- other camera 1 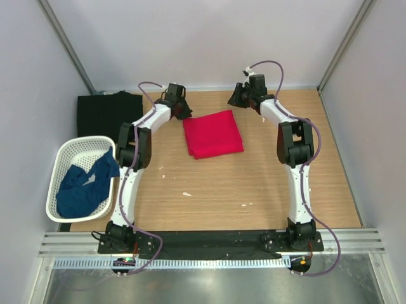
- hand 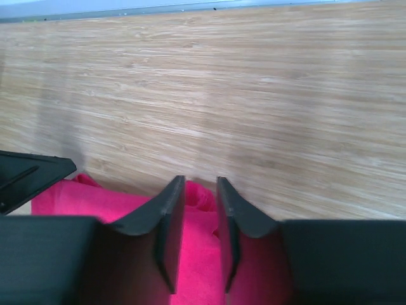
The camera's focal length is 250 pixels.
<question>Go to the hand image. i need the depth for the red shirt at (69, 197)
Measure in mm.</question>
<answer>250 millimeters.</answer>
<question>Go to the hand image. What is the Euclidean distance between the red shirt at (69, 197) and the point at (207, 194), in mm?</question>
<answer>148 millimeters.</answer>
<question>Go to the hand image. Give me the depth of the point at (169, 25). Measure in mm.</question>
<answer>233 millimeters.</answer>
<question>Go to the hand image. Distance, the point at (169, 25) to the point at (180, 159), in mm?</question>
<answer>127 millimeters.</answer>
